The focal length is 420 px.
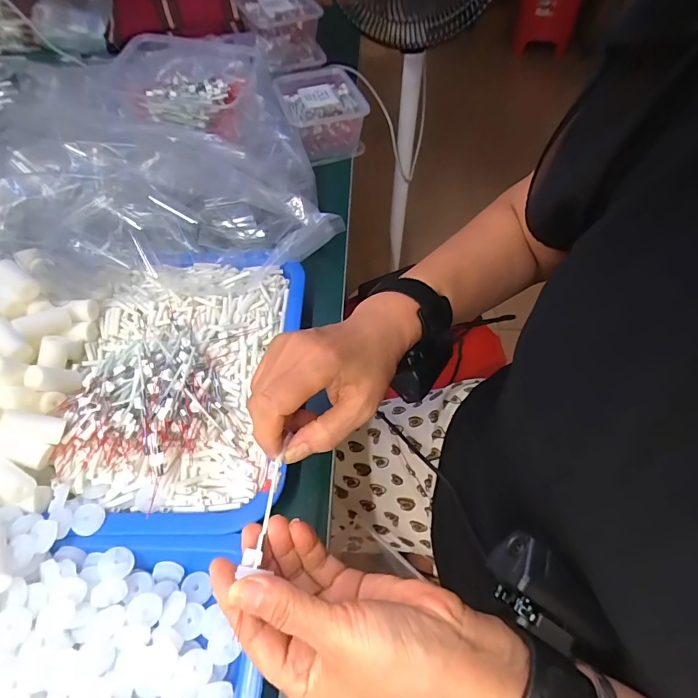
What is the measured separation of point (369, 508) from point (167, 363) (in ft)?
0.970

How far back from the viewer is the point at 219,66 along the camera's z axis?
1.782 feet

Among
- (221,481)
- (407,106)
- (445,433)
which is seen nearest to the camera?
(221,481)

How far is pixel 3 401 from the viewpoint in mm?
325

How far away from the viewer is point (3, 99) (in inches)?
27.91

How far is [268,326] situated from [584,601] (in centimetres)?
31.6

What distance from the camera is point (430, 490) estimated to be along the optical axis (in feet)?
1.602

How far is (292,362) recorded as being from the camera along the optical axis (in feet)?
0.868

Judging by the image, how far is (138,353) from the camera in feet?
1.282

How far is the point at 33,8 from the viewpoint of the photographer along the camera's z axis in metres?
0.722

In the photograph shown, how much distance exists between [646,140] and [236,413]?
1.131 ft

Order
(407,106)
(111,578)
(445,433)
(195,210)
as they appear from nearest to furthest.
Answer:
(111,578) < (195,210) < (445,433) < (407,106)

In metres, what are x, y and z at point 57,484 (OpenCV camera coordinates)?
(-0.220, 0.102, 0.317)

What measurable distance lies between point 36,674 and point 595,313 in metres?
0.409

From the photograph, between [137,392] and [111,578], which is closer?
[111,578]

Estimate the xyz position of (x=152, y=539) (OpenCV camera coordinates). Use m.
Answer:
(-0.139, 0.135, 0.298)

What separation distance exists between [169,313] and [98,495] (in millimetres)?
181

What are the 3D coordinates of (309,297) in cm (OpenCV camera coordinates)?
(-4.6, -5.9, 48.5)

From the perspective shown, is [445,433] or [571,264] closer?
[571,264]

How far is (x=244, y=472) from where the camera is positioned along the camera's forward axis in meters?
0.338

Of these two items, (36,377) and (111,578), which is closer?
(111,578)

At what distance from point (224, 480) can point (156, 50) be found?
612mm

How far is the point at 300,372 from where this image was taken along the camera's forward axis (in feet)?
0.837
